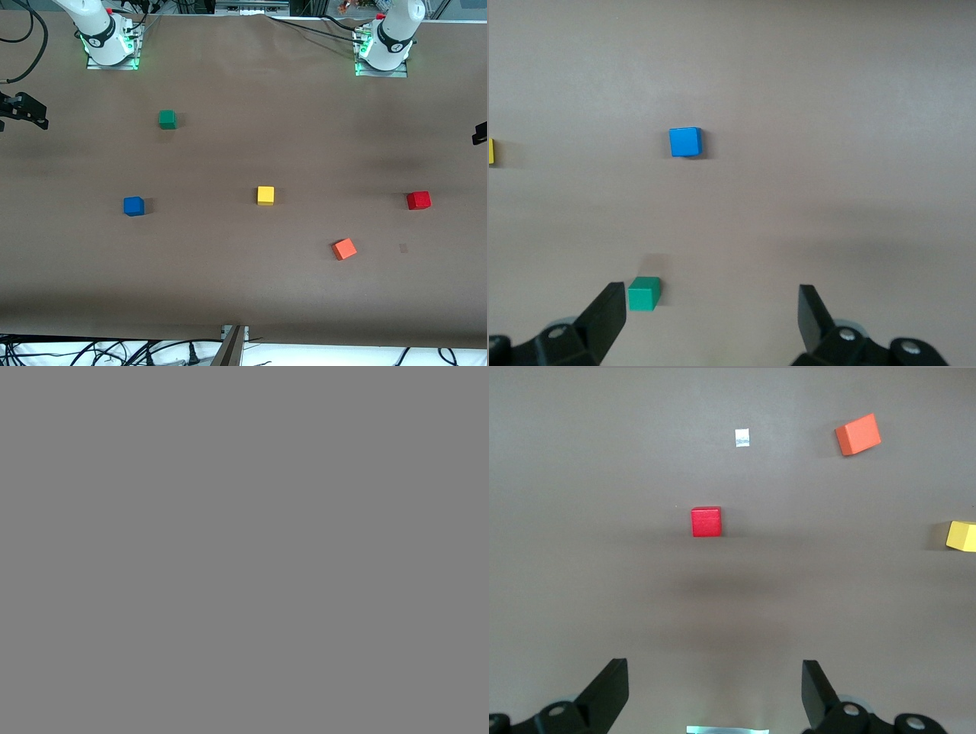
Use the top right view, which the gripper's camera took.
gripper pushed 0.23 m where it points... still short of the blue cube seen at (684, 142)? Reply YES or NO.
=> YES.
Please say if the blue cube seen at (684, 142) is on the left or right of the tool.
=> The blue cube seen at (684, 142)? left.
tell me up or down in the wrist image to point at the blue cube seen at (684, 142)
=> Go up.
